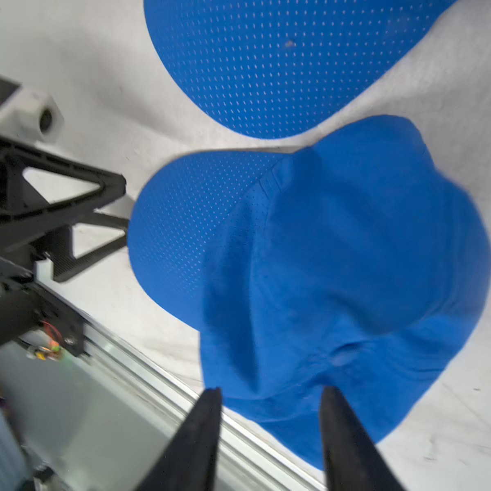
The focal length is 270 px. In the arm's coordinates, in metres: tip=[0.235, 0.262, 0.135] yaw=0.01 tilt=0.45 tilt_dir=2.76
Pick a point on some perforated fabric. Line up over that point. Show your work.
Perforated fabric: pixel (271, 64)
Going straight down, the gripper lands at: (339, 272)
Error right in the image ≈ -0.046 m
Error up in the image ≈ 0.125 m
Image right, in the arm's axes = (cos(yaw), sin(yaw)) = (cos(0.01), sin(0.01)) = (1.000, 0.010)
Image up, in the arm's axes = (-sin(yaw), cos(yaw)) = (-0.010, 1.000)
Move = error right * image right + error up * image up = -0.046 * (1.000, 0.010) + 0.125 * (-0.010, 1.000) = (-0.047, 0.125) m
Goal = tip + move = (0.235, 0.262) + (-0.047, 0.125) = (0.188, 0.387) m
Length of the move = sqrt((-0.047)^2 + 0.125^2) = 0.134 m
Lined up before moving (within 0.02 m)? 0.134 >= 0.02, so no
